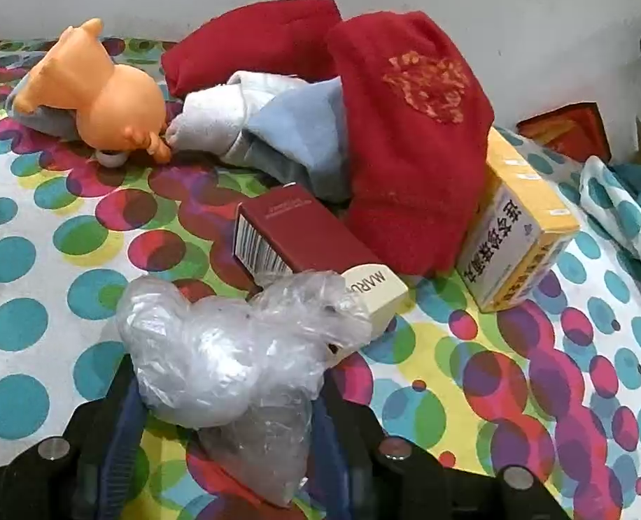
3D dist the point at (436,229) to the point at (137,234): 121 millimetres
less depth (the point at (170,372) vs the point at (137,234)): the point at (170,372)
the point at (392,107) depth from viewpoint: 144 millimetres
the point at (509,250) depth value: 162 millimetres
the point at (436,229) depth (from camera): 155 millimetres
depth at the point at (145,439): 117 millimetres
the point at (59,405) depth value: 115 millimetres
